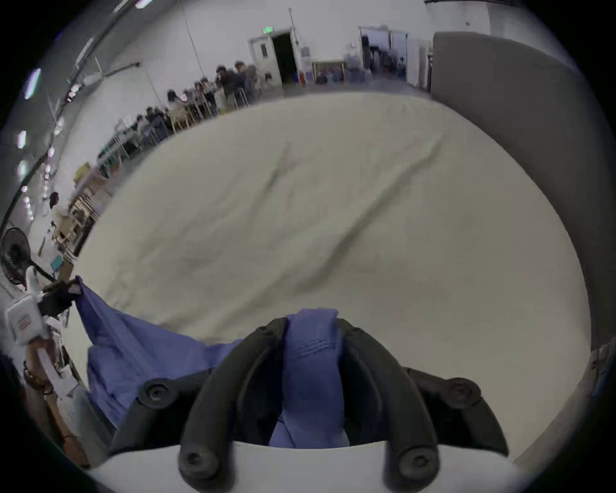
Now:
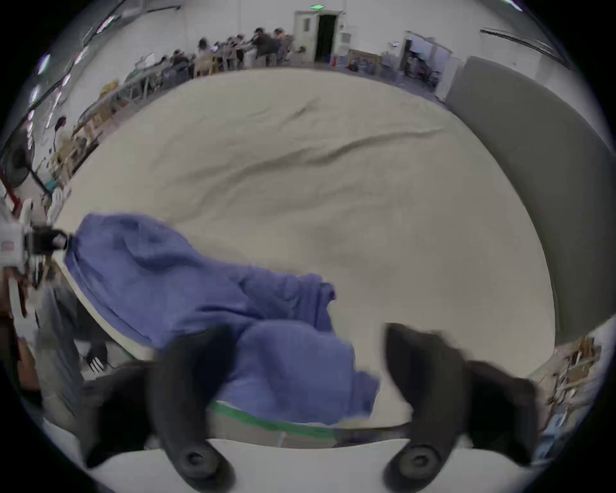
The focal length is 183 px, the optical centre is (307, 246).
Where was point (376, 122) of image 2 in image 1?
[371, 161]
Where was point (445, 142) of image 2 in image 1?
[455, 155]
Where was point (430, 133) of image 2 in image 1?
[436, 149]
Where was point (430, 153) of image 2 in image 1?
[449, 191]
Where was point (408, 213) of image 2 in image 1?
[440, 334]
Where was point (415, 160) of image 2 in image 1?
[437, 217]
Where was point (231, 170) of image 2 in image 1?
[203, 318]
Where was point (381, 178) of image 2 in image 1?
[400, 284]
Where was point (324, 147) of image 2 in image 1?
[311, 247]
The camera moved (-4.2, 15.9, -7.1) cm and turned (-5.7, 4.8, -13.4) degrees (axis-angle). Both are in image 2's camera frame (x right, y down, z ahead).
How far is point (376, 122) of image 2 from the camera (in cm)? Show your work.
Same point in image 1: (371, 161)
Lens distortion: too large to triangulate
Estimated depth ≈ 38.7 cm
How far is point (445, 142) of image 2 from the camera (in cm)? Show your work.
Same point in image 1: (455, 155)
Lens distortion: too large to triangulate
Estimated depth ≈ 40.4 cm
